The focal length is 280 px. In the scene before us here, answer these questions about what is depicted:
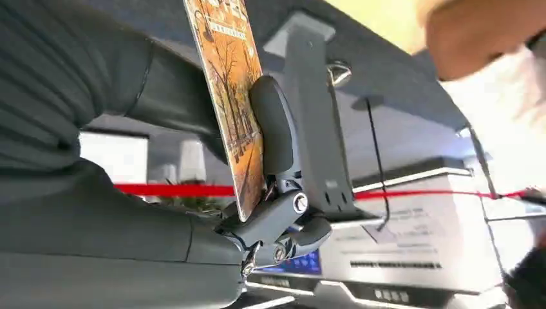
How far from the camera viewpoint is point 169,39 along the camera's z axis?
124.9 cm

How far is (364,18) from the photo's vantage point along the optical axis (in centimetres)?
42.7

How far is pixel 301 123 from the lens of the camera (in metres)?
1.193
